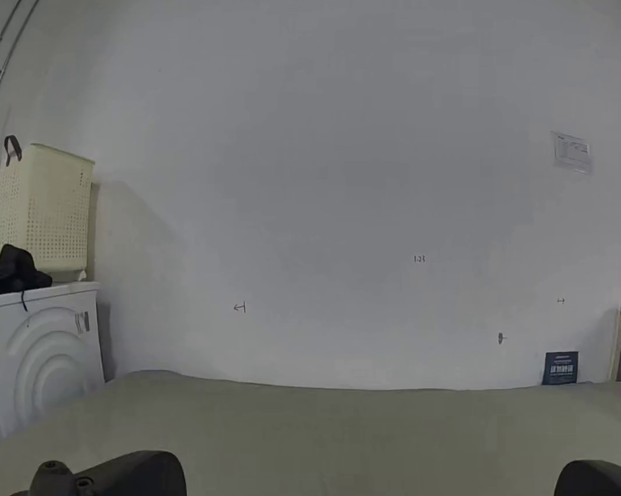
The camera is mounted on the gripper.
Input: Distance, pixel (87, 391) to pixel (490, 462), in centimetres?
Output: approximately 137cm
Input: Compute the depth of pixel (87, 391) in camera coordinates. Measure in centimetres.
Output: approximately 102cm
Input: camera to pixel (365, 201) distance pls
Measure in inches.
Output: approximately 46in
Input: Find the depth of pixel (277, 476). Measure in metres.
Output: approximately 0.54m
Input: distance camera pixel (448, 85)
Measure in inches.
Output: approximately 45in
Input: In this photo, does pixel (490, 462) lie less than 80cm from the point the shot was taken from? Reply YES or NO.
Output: YES
